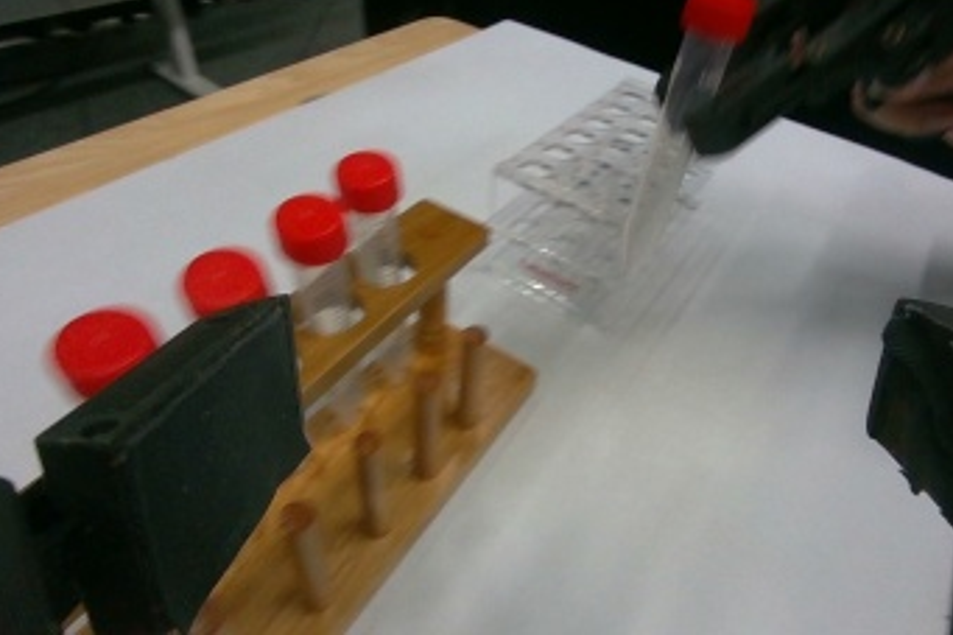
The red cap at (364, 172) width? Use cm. 1.8 cm
